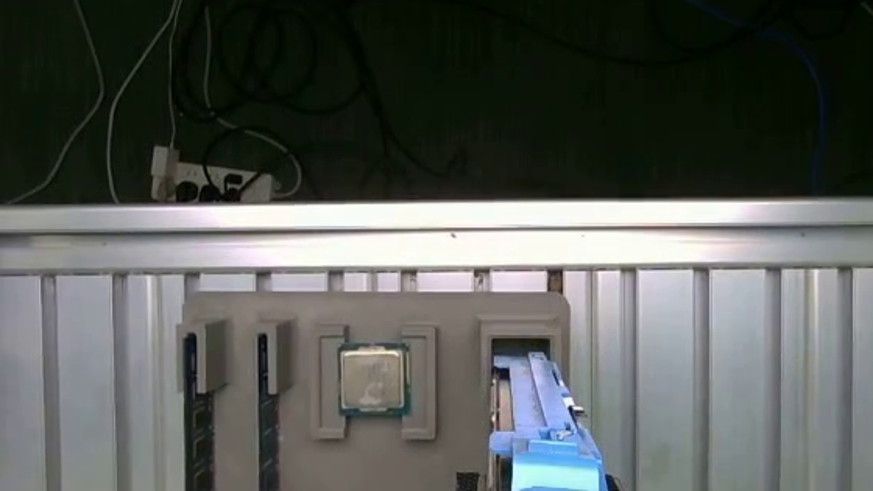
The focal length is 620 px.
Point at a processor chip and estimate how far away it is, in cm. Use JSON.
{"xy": [371, 370], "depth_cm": 31.6}
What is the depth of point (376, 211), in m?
0.336
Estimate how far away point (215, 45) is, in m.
1.171
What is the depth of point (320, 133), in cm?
116.9
